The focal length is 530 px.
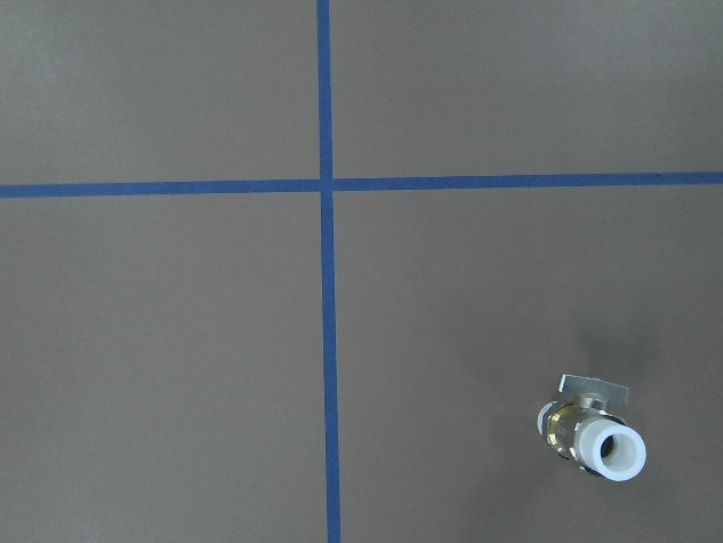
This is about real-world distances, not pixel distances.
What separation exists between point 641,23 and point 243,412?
17.79 inches

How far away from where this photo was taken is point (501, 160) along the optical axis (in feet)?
1.402

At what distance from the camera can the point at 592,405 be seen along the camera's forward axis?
368 mm

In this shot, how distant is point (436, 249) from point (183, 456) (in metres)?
0.251

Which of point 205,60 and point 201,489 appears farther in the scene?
point 205,60

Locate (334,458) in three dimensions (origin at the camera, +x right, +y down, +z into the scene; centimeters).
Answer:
(-2.1, 14.3, 40.4)

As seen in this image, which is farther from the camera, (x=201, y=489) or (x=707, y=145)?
(x=707, y=145)

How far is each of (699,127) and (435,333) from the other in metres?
0.277

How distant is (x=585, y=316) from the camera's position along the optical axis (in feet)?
1.375

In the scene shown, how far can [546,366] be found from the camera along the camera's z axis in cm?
41.5

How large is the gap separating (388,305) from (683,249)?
242mm

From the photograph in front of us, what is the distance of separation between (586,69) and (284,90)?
24.7cm

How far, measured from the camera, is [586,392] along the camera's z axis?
0.361 m

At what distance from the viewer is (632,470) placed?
318 mm

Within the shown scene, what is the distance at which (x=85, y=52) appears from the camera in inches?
16.71

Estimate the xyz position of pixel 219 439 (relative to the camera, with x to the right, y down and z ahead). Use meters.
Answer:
(-0.108, 0.128, 0.403)

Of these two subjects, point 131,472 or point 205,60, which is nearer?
point 131,472

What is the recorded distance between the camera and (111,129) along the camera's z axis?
42.0cm

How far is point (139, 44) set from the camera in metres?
0.426

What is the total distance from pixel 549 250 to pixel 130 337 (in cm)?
33.5

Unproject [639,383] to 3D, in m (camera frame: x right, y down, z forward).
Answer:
(0.218, 0.088, 0.416)
